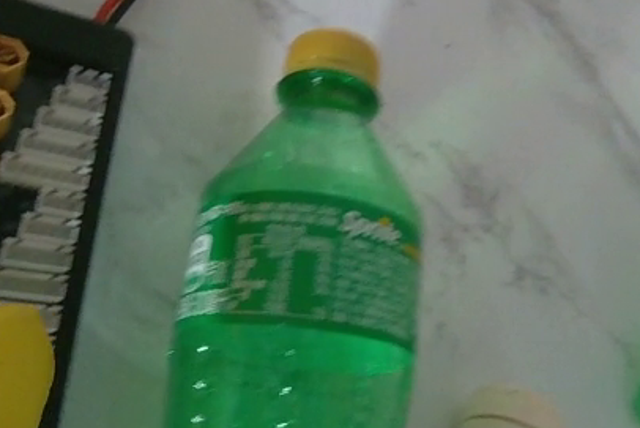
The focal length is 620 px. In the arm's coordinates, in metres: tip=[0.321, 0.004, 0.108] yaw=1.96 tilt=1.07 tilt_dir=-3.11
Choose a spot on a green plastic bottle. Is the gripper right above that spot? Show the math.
Green plastic bottle: at (293, 352)
Spot straight below the gripper: (247, 366)
Offset right in the picture ≈ 0.007 m
Offset up in the picture ≈ 0.002 m
Picture right, in the arm's axes = (cos(yaw), sin(yaw)) = (cos(1.96), sin(1.96)) = (-0.379, 0.925)
Picture up, in the arm's axes = (-sin(yaw), cos(yaw)) = (-0.925, -0.379)
Move = offset right · picture right + offset up · picture up = 0.007 · (-0.379, 0.925) + 0.002 · (-0.925, -0.379) = (-0.005, 0.006) m
New position = tip + move = (0.321, 0.004) + (-0.005, 0.006) = (0.316, 0.010) m
Distance to move = √((-0.005)² + 0.006²) = 0.008 m
Lined up (within 0.02 m)? 0.008 < 0.02, so yes
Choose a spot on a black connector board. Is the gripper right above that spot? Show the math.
Black connector board: at (30, 253)
Spot straight below the gripper: (247, 366)
Offset right in the picture ≈ -0.043 m
Offset up in the picture ≈ 0.025 m
Picture right, in the arm's axes = (cos(yaw), sin(yaw)) = (cos(1.96), sin(1.96)) = (-0.379, 0.925)
Picture up, in the arm's axes = (-sin(yaw), cos(yaw)) = (-0.925, -0.379)
Move = offset right · picture right + offset up · picture up = -0.043 · (-0.379, 0.925) + 0.025 · (-0.925, -0.379) = (-0.007, -0.049) m
New position = tip + move = (0.321, 0.004) + (-0.007, -0.049) = (0.314, -0.045) m
Distance to move = √((-0.007)² + (-0.049)²) = 0.049 m
Lined up (within 0.02 m)? 0.049 ≥ 0.02, so no
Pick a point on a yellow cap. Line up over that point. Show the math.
Yellow cap: at (325, 48)
Spot straight below the gripper: (247, 366)
Offset right in the picture ≈ 0.019 m
Offset up in the picture ≈ 0.092 m
Picture right, in the arm's axes = (cos(yaw), sin(yaw)) = (cos(1.96), sin(1.96)) = (-0.379, 0.925)
Picture up, in the arm's axes = (-sin(yaw), cos(yaw)) = (-0.925, -0.379)
Move = offset right · picture right + offset up · picture up = 0.019 · (-0.379, 0.925) + 0.092 · (-0.925, -0.379) = (-0.092, -0.017) m
New position = tip + move = (0.321, 0.004) + (-0.092, -0.017) = (0.229, -0.013) m
Distance to move = √((-0.092)² + (-0.017)²) = 0.094 m
Lined up to begin with (within 0.02 m)? 0.094 ≥ 0.02, so no
